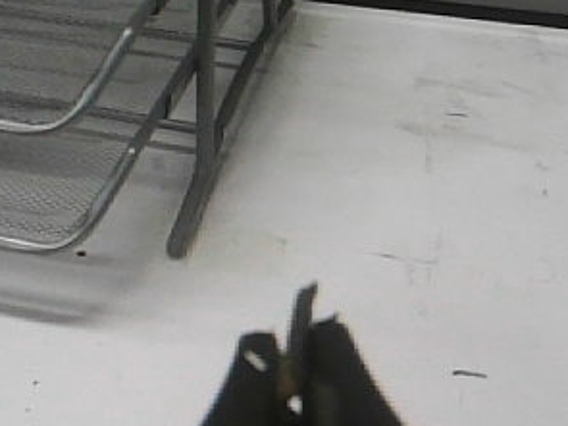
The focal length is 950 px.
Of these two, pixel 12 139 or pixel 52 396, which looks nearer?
pixel 52 396

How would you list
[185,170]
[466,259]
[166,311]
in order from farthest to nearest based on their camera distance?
[185,170] > [466,259] > [166,311]

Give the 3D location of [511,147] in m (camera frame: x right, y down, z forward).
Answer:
(0.138, -0.040, 0.574)

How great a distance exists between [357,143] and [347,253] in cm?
10.0

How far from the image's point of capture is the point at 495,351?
0.446 meters

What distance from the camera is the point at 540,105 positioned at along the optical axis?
61.0 centimetres

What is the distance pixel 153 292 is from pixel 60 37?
236mm

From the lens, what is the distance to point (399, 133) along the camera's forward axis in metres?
0.581

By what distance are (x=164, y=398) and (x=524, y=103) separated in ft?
1.053

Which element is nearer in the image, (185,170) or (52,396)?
(52,396)

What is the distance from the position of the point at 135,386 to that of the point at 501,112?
0.305m

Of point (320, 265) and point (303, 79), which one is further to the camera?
point (303, 79)

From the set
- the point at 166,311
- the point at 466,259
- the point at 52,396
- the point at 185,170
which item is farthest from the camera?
the point at 185,170

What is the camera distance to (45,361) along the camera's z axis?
431mm

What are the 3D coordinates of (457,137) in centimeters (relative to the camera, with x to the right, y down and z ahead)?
(10.6, -4.6, 57.9)

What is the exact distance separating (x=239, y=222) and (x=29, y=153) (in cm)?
13.3

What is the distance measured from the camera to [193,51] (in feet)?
1.626

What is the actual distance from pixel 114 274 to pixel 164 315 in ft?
0.125

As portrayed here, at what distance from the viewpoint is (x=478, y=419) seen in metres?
0.417

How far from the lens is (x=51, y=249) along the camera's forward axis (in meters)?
0.422

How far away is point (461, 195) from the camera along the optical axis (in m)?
0.536

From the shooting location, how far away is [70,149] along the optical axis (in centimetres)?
55.1

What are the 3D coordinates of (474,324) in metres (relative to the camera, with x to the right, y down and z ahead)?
(0.091, 0.053, 0.460)
